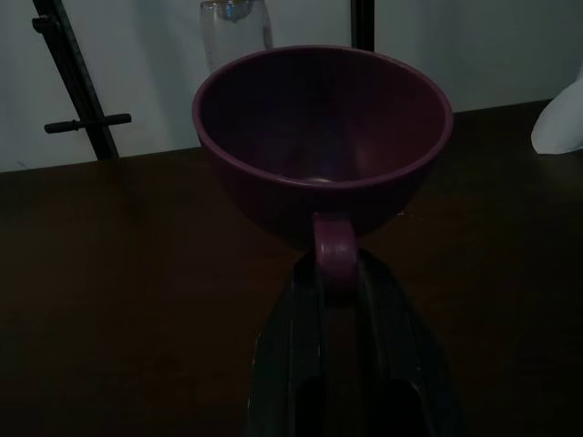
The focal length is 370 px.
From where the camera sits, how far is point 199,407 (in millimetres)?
211

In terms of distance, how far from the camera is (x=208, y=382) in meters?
0.221

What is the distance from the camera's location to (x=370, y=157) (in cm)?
16.2

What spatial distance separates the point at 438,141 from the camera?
0.357 ft

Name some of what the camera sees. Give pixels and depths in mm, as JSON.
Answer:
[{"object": "cup", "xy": [322, 137], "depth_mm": 169}]

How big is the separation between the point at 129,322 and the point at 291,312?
231 millimetres

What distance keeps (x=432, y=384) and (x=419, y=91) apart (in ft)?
0.343

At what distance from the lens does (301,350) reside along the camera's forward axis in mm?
71

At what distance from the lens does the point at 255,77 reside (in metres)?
0.147

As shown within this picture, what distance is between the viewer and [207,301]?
0.914ft

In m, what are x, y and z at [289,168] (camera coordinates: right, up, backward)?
(-0.001, 0.021, -0.174)

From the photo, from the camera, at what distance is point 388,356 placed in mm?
72

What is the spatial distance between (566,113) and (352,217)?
0.452 metres

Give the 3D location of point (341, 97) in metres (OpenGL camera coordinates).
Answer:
(0.021, 0.051, -0.160)

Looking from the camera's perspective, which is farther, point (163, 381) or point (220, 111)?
point (163, 381)

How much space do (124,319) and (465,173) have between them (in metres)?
0.373

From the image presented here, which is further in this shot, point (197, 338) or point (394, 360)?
point (197, 338)

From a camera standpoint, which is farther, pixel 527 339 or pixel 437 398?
pixel 527 339
